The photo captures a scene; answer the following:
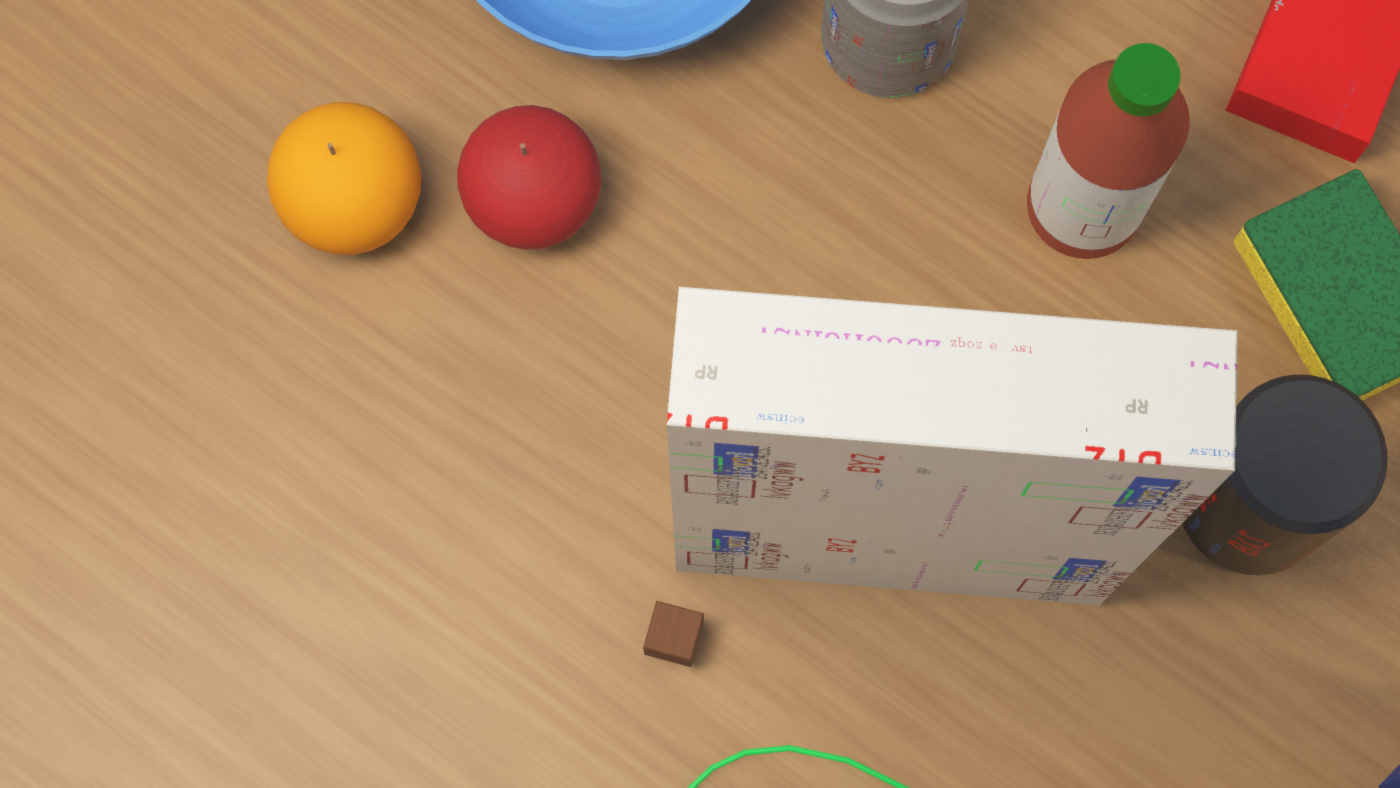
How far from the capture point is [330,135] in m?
1.088

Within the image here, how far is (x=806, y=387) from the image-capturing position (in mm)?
824

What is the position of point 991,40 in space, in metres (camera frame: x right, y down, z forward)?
(0.154, -0.186, 1.176)

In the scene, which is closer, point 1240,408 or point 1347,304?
point 1240,408

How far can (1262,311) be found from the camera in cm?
113.6

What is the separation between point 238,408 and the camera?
44.24 inches

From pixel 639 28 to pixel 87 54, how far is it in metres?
0.291

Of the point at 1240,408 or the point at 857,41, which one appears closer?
the point at 1240,408

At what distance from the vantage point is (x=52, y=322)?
1136 millimetres

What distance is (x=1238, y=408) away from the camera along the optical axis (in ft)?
3.321

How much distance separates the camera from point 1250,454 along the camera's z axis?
1004 mm

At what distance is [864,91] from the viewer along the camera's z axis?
1.160m

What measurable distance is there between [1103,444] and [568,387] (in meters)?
0.376

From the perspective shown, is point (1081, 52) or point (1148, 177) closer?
point (1148, 177)

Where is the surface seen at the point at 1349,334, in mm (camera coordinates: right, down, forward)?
(321, -29, 1103)

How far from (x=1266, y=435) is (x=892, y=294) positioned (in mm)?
217

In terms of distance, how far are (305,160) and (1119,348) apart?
0.443 m
